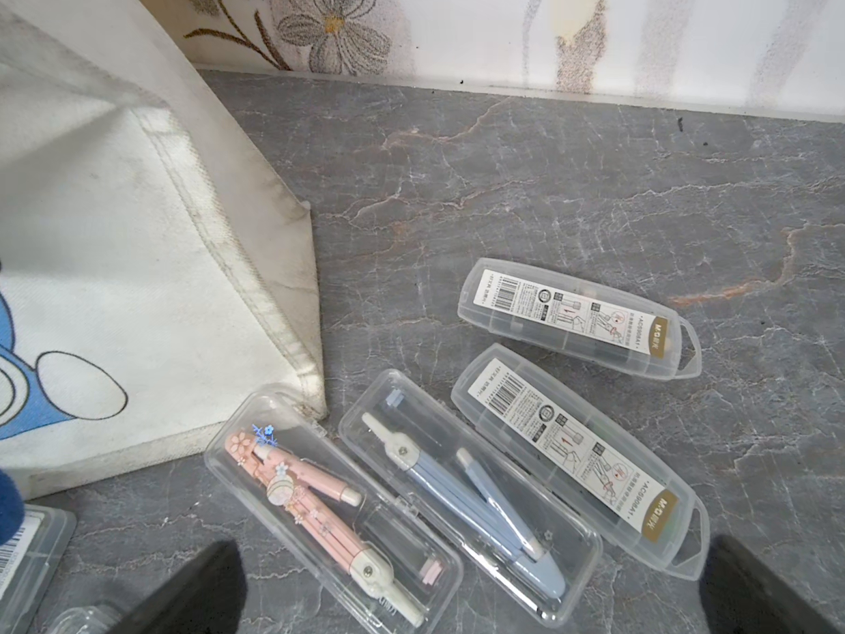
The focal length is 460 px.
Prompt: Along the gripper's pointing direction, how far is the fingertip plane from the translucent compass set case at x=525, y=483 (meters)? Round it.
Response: 0.11 m.

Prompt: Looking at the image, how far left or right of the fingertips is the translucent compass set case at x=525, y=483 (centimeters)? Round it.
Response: 3 cm to the right.

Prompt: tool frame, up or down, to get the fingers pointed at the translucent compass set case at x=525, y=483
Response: Down.

